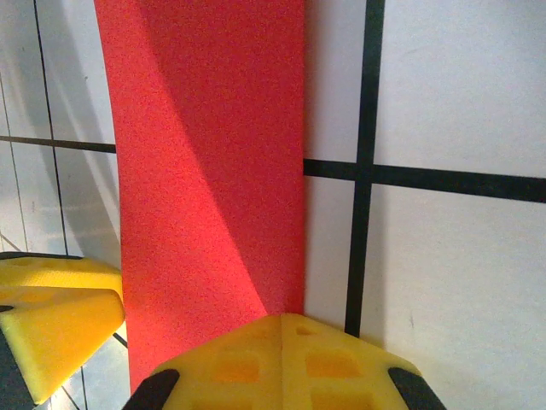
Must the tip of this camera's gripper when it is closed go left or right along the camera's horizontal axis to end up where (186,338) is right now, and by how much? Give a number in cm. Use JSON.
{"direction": "left", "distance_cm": 3.6}

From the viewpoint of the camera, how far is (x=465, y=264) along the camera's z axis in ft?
0.203

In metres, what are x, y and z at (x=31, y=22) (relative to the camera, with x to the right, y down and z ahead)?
(-0.137, -0.106, 0.190)

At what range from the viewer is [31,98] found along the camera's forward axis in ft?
0.699

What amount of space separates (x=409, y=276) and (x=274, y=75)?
0.182ft

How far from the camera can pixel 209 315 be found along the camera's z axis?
118mm

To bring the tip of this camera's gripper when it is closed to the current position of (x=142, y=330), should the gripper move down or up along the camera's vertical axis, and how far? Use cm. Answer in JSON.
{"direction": "down", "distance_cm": 2.1}

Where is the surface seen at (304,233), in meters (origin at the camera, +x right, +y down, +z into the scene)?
(0.008, 0.006, 0.086)

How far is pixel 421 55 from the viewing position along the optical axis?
61 millimetres

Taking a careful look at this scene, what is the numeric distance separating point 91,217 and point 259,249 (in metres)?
0.123

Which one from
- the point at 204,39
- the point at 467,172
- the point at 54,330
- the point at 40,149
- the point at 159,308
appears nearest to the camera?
the point at 467,172

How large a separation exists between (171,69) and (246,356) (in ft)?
0.291

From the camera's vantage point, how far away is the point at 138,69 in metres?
0.121

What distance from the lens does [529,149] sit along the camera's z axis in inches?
2.09

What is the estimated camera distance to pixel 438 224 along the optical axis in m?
0.064

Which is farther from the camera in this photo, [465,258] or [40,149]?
[40,149]

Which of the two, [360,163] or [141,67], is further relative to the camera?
[141,67]

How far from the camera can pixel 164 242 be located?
0.129 metres

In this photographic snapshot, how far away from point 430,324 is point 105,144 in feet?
0.482

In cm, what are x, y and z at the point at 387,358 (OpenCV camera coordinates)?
(2.3, 2.9, 6.6)

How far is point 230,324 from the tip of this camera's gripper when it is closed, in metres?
0.024

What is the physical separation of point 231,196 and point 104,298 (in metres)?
0.076

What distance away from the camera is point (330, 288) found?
83 millimetres

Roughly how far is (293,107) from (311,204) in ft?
0.077

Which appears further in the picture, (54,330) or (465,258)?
(54,330)

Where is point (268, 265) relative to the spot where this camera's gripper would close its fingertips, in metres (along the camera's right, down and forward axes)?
(-0.003, -0.019, 0.002)

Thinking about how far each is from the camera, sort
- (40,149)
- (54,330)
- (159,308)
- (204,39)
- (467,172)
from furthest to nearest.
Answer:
(40,149)
(159,308)
(54,330)
(204,39)
(467,172)
